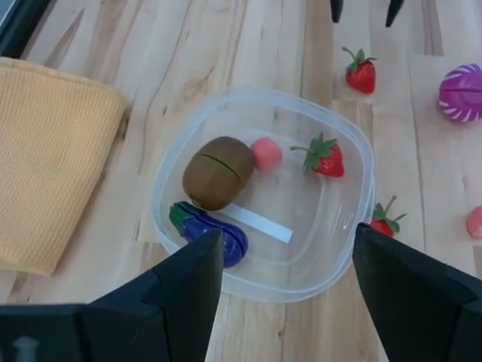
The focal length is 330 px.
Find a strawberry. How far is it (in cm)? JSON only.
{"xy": [326, 159], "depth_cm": 28.9}
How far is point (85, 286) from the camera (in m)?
0.27
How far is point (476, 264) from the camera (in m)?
0.28
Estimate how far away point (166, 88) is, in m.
0.36
